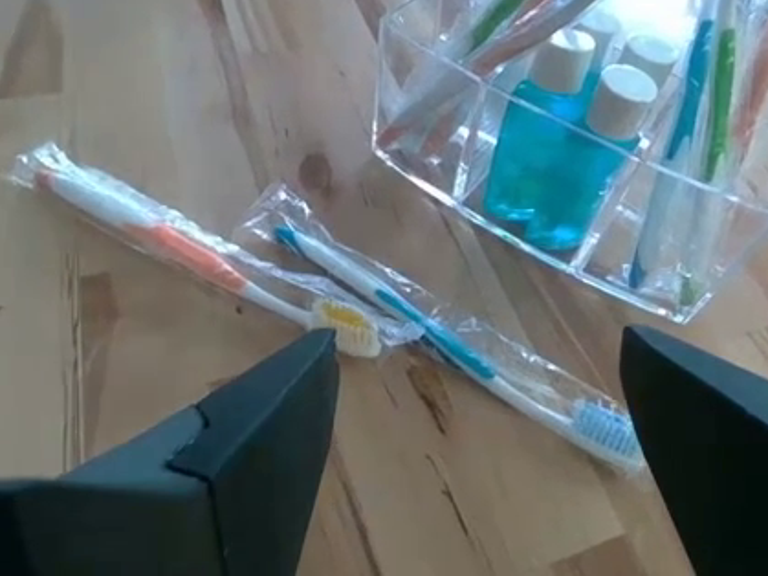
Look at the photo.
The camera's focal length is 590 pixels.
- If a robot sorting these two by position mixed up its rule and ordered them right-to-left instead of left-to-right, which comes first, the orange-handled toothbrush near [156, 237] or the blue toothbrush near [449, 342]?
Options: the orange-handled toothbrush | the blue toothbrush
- the blue toothbrush
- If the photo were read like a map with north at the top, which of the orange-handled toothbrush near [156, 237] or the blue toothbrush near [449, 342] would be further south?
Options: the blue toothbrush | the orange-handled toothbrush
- the blue toothbrush
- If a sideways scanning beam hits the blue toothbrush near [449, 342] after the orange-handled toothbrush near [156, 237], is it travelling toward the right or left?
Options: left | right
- right
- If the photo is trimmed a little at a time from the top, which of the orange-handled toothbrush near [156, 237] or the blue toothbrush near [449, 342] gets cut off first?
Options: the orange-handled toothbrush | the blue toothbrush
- the orange-handled toothbrush
